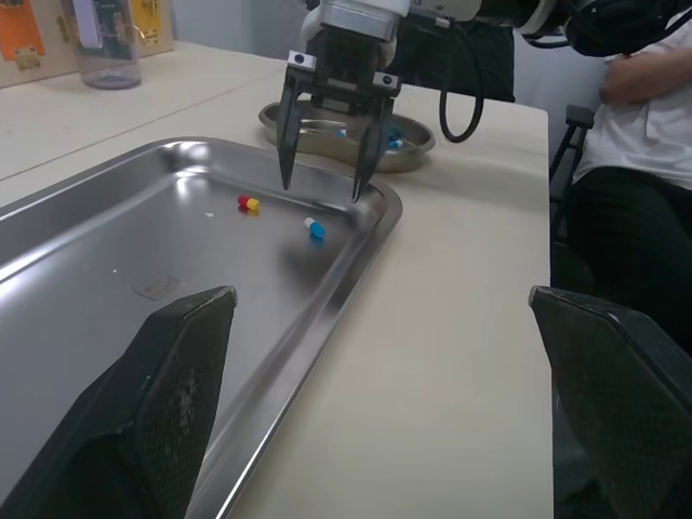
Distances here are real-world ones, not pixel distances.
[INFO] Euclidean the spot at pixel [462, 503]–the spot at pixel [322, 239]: 0.176 m
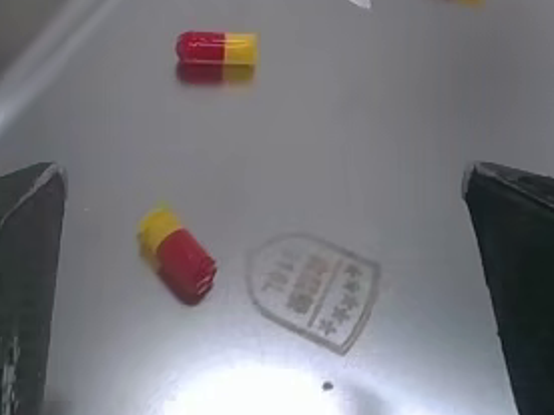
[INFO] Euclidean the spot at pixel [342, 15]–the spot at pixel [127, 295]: 0.089 m
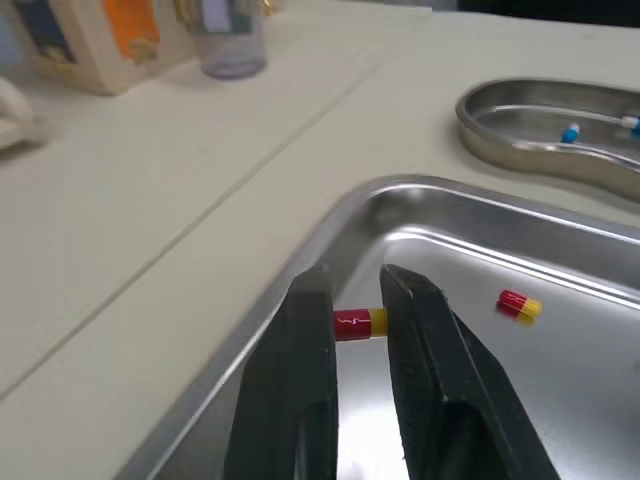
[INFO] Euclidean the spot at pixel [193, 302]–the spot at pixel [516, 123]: 0.256 m
